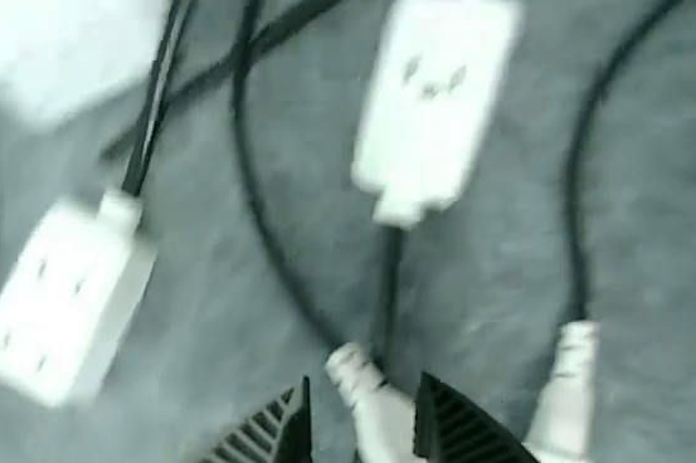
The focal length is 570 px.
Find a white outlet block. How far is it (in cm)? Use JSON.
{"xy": [54, 327], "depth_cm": 15.9}
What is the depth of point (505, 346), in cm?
16.1
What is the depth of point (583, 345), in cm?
15.2
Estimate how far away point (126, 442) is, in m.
0.177
